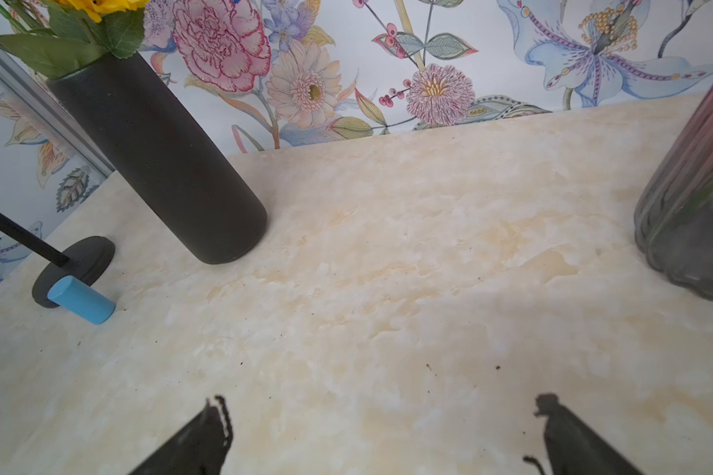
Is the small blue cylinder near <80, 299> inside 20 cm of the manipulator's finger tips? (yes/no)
no

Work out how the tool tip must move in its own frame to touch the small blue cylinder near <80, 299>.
left by 35.1 cm; down by 13.3 cm; forward by 24.3 cm

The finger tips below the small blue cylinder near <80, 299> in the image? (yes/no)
yes

